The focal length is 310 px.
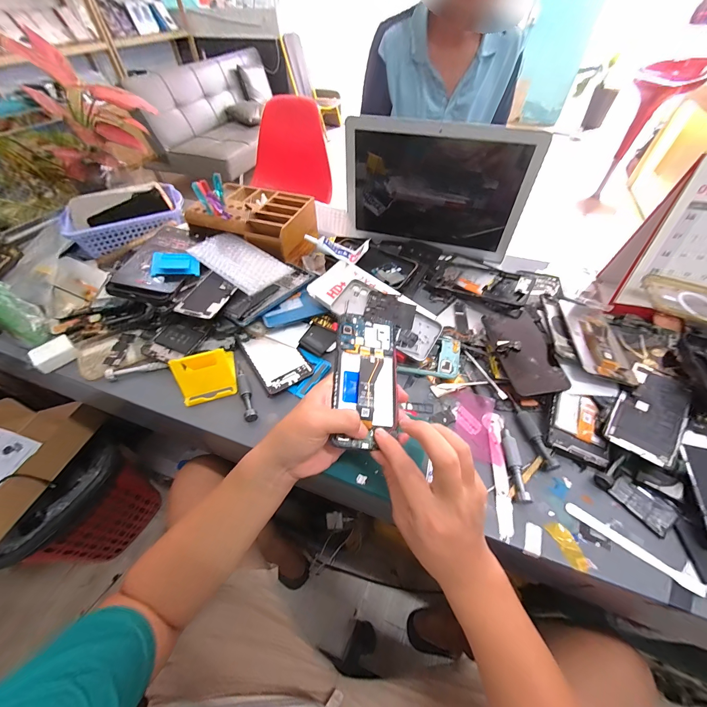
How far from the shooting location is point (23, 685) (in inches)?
8.73

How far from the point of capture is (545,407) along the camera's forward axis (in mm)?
406

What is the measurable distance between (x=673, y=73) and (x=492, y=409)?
2687 millimetres

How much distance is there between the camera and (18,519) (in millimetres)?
613

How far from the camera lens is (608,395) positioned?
1.276 ft

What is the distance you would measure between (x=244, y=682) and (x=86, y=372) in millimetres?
490

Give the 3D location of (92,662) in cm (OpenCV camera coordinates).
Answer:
(-21.3, 25.2, 24.9)

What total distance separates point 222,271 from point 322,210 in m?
0.247

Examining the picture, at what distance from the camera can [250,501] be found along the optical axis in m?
0.328

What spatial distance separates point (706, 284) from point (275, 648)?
0.823m

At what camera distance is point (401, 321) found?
465 millimetres

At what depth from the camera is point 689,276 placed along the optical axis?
449 millimetres

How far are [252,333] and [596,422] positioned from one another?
0.487 meters

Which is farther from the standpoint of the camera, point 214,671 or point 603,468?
point 214,671

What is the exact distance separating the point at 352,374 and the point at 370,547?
30.94 inches

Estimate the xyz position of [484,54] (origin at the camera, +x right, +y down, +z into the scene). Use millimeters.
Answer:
(343, -782, 799)

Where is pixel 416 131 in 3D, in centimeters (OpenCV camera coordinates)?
(10.2, -35.9, 49.5)

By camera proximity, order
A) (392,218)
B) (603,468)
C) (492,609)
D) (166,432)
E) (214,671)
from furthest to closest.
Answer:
(166,432) > (392,218) > (214,671) > (603,468) > (492,609)

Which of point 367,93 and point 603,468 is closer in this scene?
point 603,468

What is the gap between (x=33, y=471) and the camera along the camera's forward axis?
633mm

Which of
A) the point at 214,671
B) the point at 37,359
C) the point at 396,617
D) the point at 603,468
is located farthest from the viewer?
the point at 396,617

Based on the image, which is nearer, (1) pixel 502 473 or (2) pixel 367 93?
(1) pixel 502 473

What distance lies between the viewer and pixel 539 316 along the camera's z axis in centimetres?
47.0
